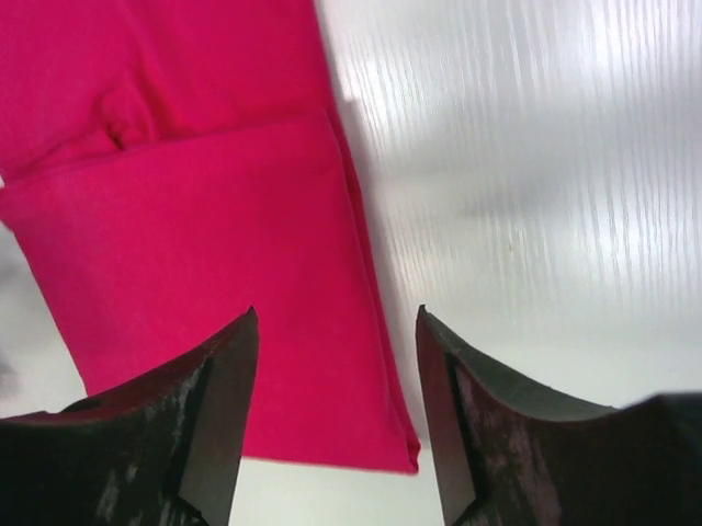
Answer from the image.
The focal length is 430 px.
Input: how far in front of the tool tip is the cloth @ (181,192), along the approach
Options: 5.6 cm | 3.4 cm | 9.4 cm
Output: 9.4 cm
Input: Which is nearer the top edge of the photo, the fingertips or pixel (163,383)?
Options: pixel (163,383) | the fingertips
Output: the fingertips
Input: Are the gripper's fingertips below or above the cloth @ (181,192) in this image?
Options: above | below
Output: below
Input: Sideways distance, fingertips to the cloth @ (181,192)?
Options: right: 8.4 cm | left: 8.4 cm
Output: left: 8.4 cm
